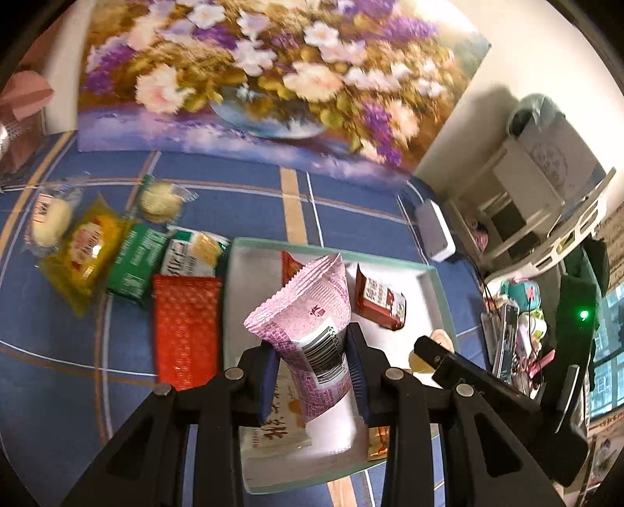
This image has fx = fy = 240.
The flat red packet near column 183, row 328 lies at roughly 17.1 centimeters from the camera.
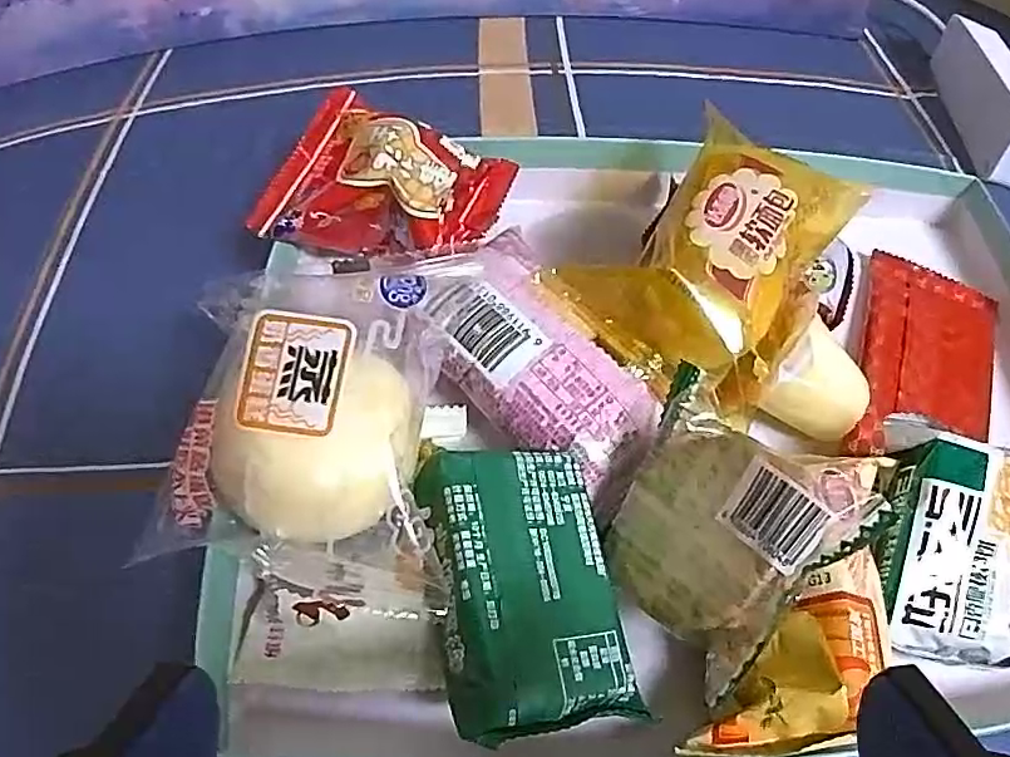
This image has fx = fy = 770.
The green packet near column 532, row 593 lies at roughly 18.8 centimeters from the camera.
